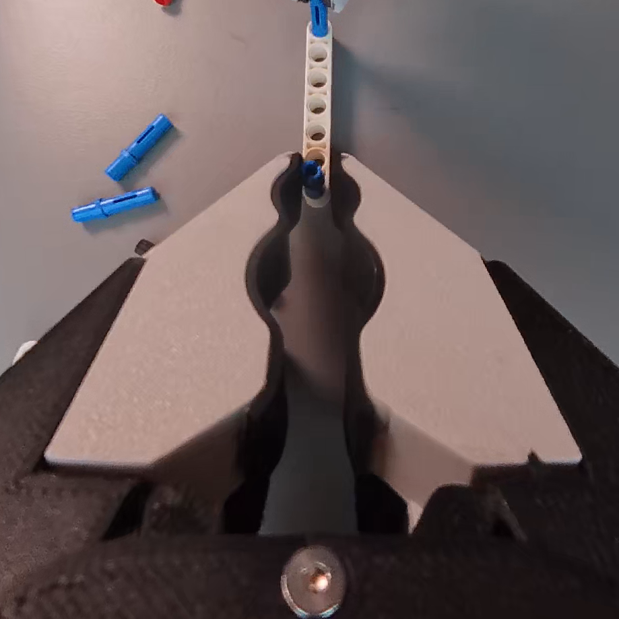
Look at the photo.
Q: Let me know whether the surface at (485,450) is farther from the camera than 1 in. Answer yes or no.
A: yes
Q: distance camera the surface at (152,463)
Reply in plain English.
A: Its depth is about 2.7 in.
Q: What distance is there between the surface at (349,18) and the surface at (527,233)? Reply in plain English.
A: That's roughly 3.3 in.
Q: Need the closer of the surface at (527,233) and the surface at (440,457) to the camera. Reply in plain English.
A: Pretty sure it's the surface at (440,457).
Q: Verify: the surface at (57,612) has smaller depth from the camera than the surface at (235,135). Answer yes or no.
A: yes
